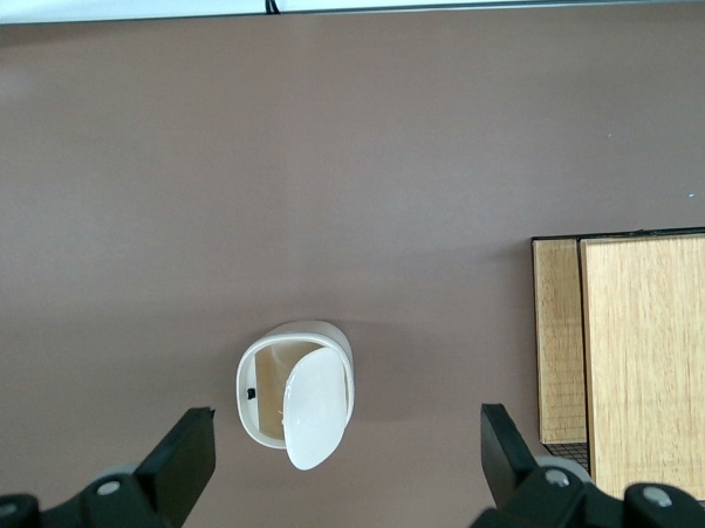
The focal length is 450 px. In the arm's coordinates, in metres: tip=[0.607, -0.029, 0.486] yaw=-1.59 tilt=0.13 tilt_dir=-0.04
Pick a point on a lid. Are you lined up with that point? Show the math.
Lid: pixel (316, 384)
Going straight down, the gripper lands at: (374, 285)
Error right in the picture ≈ -0.063 m
Error up in the picture ≈ -0.096 m
Picture right, in the arm's axes = (cos(yaw), sin(yaw)) = (cos(-1.59), sin(-1.59)) = (-0.019, -1.000)
Picture up, in the arm's axes = (-sin(yaw), cos(yaw)) = (1.000, -0.019)
Move = error right × picture right + error up × picture up = -0.063 × (-0.019, -1.000) + (-0.096) × (1.000, -0.019) = (-0.095, 0.065) m
New position = tip + move = (0.607, -0.029) + (-0.095, 0.065) = (0.512, 0.036) m
Length of the move = √((-0.095)² + 0.065²) = 0.115 m
Lined up (within 0.02 m)? 0.115 ≥ 0.02, so no
